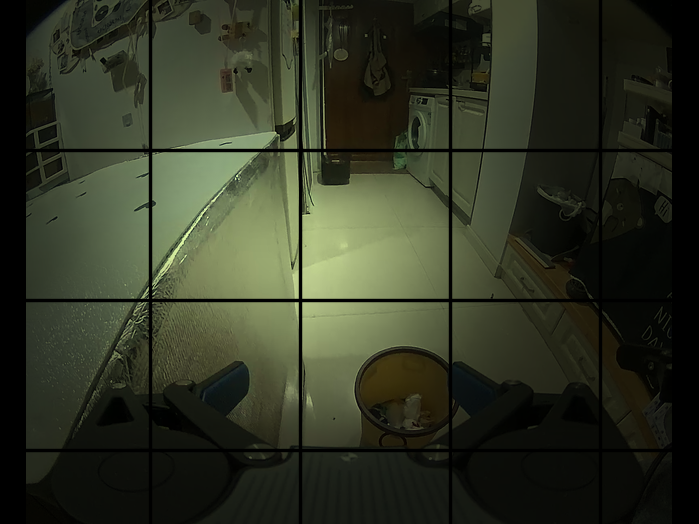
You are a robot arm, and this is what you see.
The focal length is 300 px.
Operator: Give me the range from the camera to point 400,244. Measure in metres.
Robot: 1.696m
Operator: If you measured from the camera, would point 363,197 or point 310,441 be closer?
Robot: point 310,441
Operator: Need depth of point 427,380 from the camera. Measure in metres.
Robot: 0.769m
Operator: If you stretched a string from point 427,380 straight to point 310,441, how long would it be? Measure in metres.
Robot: 0.378m
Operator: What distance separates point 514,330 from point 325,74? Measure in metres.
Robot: 2.815m
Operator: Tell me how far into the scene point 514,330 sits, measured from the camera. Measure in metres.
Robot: 1.140m
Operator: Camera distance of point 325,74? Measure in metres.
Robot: 2.412m
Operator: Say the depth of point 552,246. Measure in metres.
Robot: 1.098m
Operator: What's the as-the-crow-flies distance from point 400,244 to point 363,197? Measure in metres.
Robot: 0.771m
